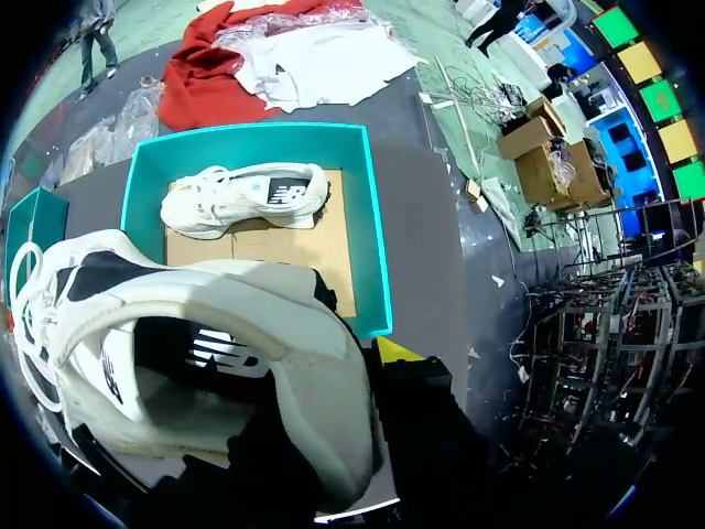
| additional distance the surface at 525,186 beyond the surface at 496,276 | 25.9 cm |
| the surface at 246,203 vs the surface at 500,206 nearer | the surface at 246,203 |
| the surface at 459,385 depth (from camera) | 47.9 cm |
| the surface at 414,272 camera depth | 47.2 cm |
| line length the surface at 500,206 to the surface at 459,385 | 166.5 cm |
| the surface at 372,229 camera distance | 31.4 cm |
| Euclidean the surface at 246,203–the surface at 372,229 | 17.5 cm |
